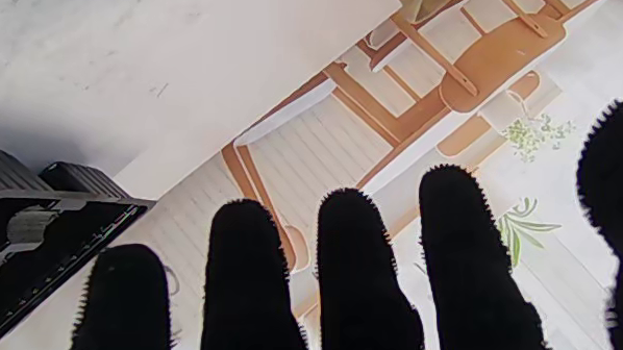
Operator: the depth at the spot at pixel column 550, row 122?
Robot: Roughly 23.8 inches from the viewpoint.
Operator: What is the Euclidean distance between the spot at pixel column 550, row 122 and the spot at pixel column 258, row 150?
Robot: Straight line: 12.6 inches.
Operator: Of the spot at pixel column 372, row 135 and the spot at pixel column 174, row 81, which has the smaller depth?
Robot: The spot at pixel column 174, row 81 is closer to the camera.
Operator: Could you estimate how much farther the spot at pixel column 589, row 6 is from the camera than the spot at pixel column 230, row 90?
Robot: Approximately 9.1 inches.
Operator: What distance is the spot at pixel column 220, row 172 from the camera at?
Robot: Its depth is about 23.6 inches.
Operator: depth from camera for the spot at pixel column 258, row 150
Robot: The spot at pixel column 258, row 150 sits about 23.8 inches away.
